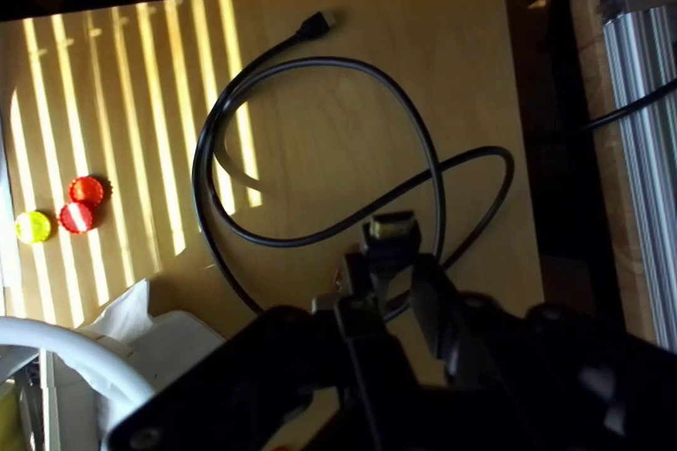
Planning a pinch grasp on the yellow cap @ (33, 227): how wide is it? In centimeters, please. Answer: 3.4 cm
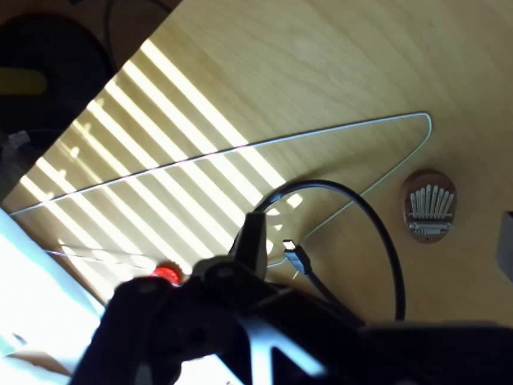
Planning a pinch grasp on the small thumb piano @ (429, 207): how wide is it? In centimeters, please. Answer: 4.9 cm
